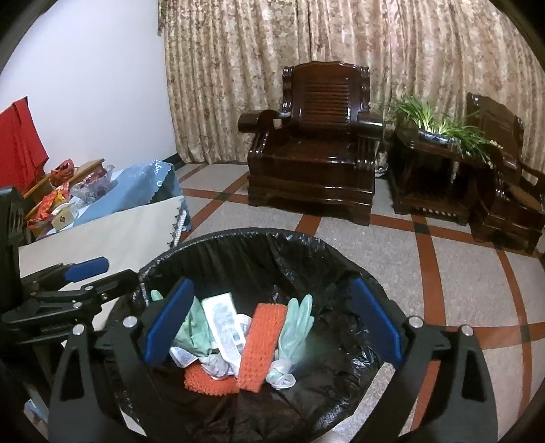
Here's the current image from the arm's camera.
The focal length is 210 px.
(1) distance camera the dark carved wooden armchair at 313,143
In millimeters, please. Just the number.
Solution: 1401
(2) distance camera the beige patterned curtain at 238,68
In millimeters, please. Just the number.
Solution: 1616
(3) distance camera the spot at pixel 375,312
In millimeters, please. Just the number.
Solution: 87
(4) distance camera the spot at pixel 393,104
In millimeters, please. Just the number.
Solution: 1211
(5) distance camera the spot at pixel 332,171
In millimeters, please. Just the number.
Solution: 1065
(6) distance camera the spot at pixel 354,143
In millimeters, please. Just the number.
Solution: 1371
